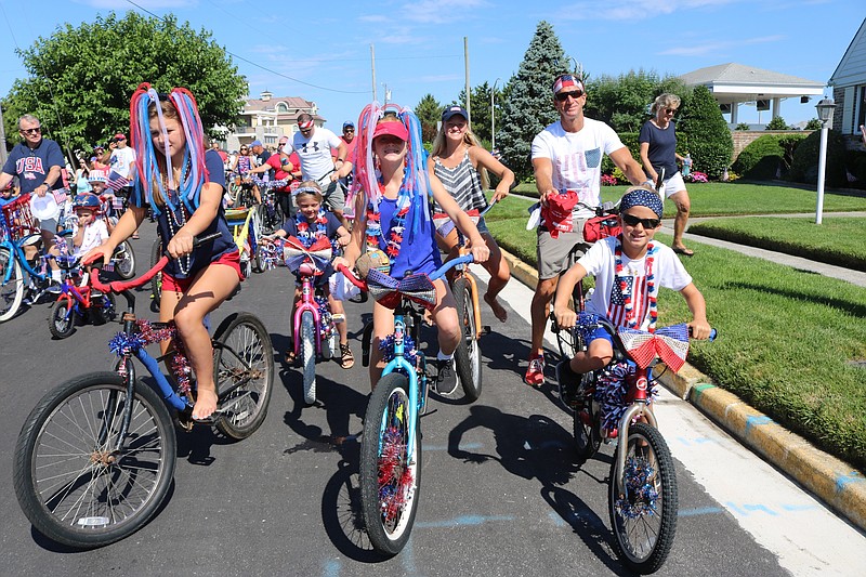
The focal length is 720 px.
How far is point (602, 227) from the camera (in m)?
4.906
